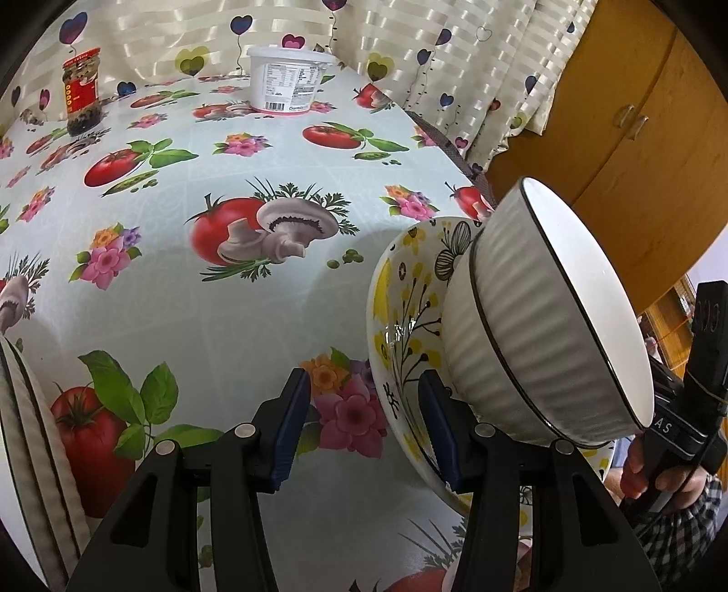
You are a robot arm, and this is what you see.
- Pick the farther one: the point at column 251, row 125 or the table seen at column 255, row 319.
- The point at column 251, row 125.
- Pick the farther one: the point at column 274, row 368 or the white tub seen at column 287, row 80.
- The white tub seen at column 287, row 80.
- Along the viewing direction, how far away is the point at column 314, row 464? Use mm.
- About 108 millimetres.
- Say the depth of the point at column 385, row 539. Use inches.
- About 3.7 inches.
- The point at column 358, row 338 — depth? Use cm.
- About 14.9 centimetres.
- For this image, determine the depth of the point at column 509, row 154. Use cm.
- About 74.8 centimetres.
